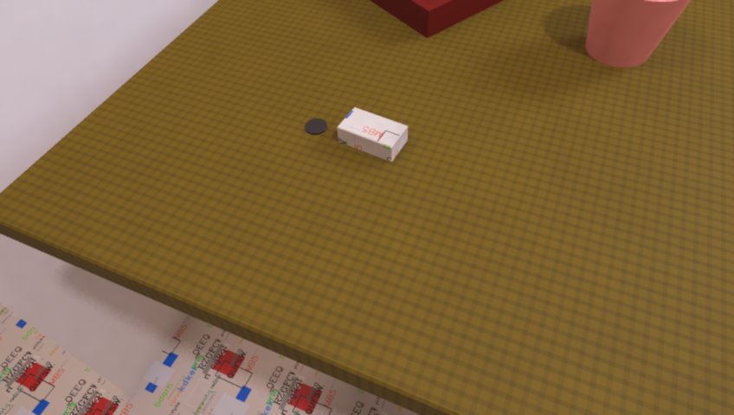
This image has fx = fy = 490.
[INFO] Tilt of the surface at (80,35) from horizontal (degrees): 90
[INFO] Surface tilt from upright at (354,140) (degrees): 0
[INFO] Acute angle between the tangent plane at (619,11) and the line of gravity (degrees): 10
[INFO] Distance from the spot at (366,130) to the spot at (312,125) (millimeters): 59
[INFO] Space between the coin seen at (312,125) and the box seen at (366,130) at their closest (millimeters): 18
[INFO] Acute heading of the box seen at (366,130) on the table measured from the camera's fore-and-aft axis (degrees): 57
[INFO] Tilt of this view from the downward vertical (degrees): 38
